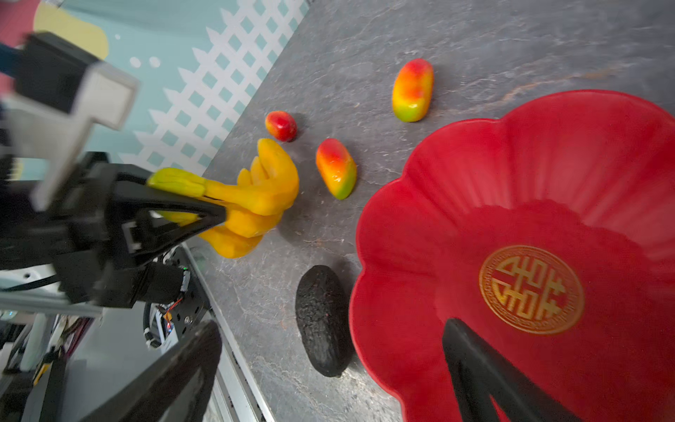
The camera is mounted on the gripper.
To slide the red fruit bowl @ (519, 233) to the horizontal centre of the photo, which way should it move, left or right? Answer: Left.
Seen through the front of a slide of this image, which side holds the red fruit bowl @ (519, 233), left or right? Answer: Right.
